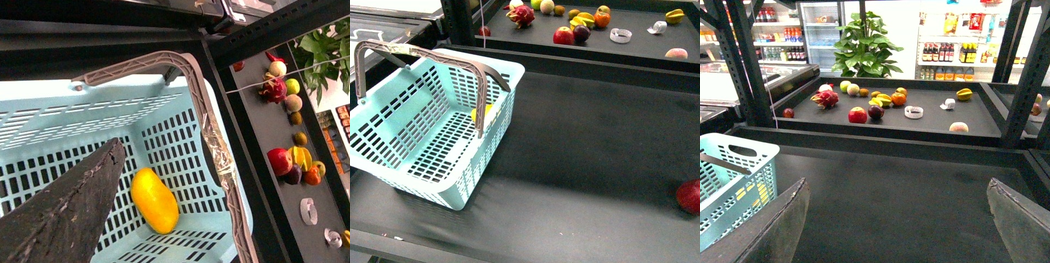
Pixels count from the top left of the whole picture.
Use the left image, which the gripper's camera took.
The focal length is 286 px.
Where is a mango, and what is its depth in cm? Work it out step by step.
Position in the image: (153, 199)
Endpoints: (136, 173), (174, 228)
Size in pixels = sqrt((174 - 136)^2 + (228 - 173)^2) = 67 px
True size: about 12.1 cm
Distance from the camera = focal length * true size / size in pixels = 286 * 12.1 / 67 = 51.7 cm
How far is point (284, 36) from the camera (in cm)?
73.0
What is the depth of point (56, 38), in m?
0.449
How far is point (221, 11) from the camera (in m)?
0.763
